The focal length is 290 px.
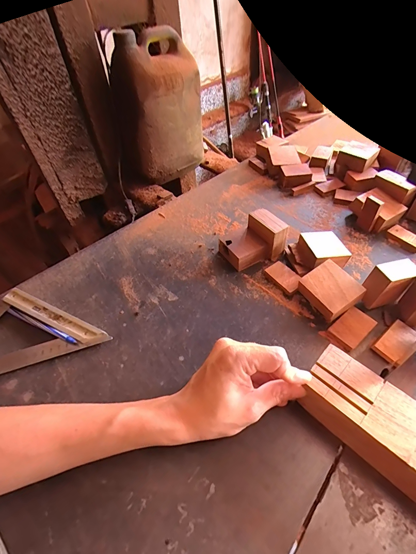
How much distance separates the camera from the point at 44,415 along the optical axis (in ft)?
0.884

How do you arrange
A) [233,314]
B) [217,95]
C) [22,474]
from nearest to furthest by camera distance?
[22,474] → [233,314] → [217,95]

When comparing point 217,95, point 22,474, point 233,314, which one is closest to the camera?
point 22,474

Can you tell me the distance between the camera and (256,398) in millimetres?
273

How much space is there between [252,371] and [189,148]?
1.951 feet

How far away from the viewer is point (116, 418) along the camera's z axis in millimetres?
264

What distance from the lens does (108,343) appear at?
0.376 m

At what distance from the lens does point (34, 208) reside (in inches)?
40.41

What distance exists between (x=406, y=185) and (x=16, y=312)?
2.059 feet

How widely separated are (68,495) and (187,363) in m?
0.168

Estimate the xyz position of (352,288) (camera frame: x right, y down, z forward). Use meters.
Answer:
(0.185, 0.015, 0.370)

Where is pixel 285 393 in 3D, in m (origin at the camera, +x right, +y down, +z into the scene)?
(0.075, 0.114, 0.281)

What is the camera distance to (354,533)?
246 millimetres

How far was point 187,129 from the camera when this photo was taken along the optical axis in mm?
668

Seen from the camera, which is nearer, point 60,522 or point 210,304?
point 60,522

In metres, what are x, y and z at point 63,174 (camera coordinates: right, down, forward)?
(-0.323, -0.231, 0.649)

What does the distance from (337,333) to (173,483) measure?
24.7 centimetres

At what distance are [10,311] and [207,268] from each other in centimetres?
29.1

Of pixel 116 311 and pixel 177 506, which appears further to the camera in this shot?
pixel 116 311

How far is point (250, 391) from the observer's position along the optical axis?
27.4cm

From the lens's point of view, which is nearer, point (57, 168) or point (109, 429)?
point (109, 429)

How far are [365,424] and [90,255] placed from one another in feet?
1.458

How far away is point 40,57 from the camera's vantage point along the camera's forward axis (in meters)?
0.532
